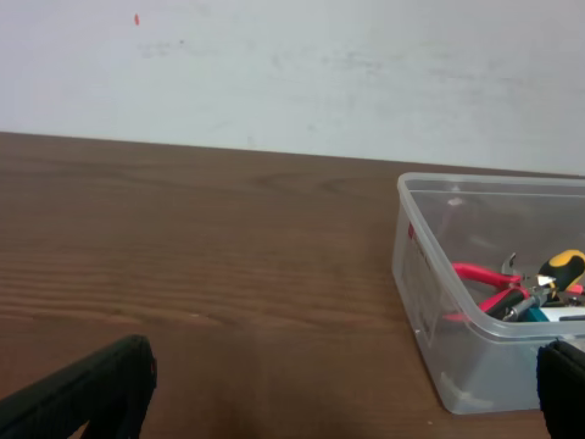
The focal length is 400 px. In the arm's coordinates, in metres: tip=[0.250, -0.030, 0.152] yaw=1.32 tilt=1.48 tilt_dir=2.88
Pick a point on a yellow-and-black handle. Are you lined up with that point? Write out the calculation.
Yellow-and-black handle: pixel (566, 267)
Going straight down, the gripper lands: below the image
Gap right in the image ~ 0.213 m
Gap up in the image ~ 0.218 m
Image right, in the arm's axes = (cos(yaw), sin(yaw)) = (cos(1.32), sin(1.32)) = (0.248, 0.969)
Image up, in the arm's axes = (-sin(yaw), cos(yaw)) = (-0.969, 0.248)
Move = gap right * image right + gap up * image up = 0.213 * (0.248, 0.969) + 0.218 * (-0.969, 0.248) = (-0.158, 0.260) m
Target = tip + move = (0.250, -0.030) + (-0.158, 0.260) = (0.092, 0.230) m
Length of the move = sqrt((-0.158)**2 + 0.260**2) = 0.304 m
Lined up (within 0.02 m)? 0.304 >= 0.02, so no
